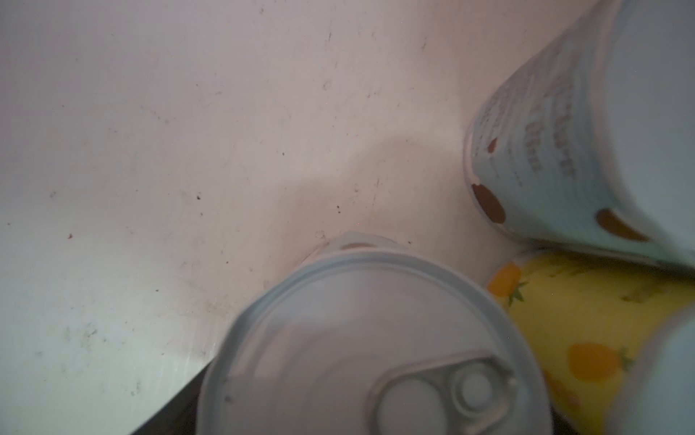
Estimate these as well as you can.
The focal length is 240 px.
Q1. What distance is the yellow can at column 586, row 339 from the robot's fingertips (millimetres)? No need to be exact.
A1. 73 mm

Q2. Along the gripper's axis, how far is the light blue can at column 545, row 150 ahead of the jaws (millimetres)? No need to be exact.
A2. 7 mm

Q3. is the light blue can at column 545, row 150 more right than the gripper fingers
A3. yes

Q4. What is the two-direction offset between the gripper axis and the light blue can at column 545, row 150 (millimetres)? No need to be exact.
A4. 57 mm to the right / 71 mm up

